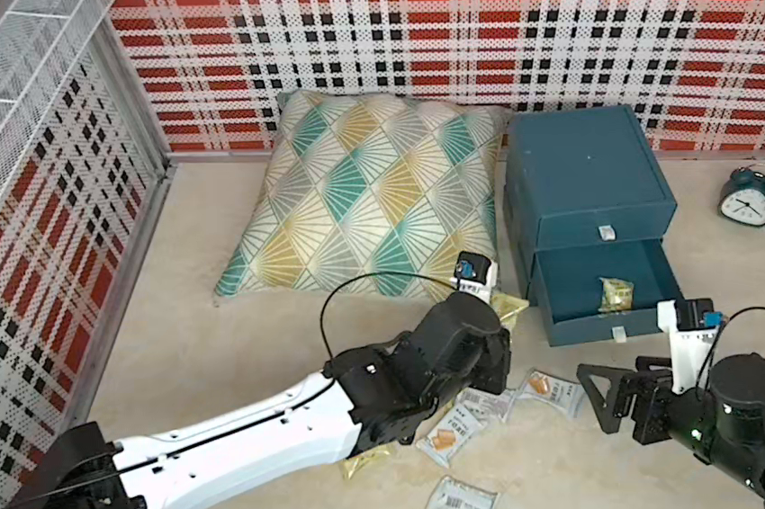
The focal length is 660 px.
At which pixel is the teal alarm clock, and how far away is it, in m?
(748, 196), 1.099 m
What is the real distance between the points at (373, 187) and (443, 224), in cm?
11.7
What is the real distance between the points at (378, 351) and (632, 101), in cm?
80.1
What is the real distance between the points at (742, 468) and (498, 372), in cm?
24.5
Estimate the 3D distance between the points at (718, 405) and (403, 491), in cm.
46.0
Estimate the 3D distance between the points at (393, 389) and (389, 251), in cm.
37.0
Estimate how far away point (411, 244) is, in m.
0.945
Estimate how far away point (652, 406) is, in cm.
63.6
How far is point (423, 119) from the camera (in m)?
1.068
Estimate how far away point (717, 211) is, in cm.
113.2
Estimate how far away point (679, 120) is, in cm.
124.2
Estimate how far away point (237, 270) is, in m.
0.950
